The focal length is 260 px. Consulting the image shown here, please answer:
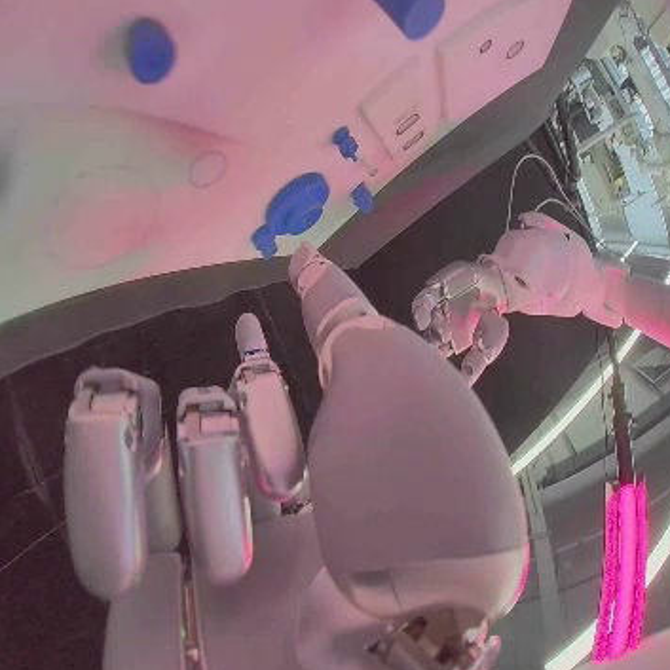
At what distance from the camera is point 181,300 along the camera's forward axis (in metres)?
0.24

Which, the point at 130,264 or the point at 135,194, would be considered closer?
the point at 135,194

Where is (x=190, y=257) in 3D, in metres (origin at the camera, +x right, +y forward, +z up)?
(-0.118, 0.188, 0.053)

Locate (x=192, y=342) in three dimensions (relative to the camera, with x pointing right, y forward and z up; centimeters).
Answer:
(-43.9, 71.5, -1.3)

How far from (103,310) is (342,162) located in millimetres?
223

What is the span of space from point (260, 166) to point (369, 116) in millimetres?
82

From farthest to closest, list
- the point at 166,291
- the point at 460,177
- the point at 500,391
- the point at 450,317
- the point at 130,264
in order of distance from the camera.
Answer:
the point at 500,391, the point at 460,177, the point at 450,317, the point at 166,291, the point at 130,264

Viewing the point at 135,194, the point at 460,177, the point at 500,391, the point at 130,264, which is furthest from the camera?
the point at 500,391

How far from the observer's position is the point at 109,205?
0.301ft

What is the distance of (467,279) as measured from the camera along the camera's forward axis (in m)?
0.27

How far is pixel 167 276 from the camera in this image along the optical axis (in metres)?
0.18

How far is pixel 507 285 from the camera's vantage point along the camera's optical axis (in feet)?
0.87

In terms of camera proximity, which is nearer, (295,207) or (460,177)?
(295,207)

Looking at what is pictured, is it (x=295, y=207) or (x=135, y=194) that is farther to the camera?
(x=295, y=207)

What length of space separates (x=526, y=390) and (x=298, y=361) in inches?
42.12

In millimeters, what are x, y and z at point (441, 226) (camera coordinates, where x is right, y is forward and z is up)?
(303, 676, 250)

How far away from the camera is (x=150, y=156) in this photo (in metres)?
0.09

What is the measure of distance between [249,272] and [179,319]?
52.8cm

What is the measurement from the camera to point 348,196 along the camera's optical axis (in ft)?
0.94

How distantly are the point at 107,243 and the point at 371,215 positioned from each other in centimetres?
36.5

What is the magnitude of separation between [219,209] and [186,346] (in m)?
0.66

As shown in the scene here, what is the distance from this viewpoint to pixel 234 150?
5.03 inches

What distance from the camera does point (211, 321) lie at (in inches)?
30.25
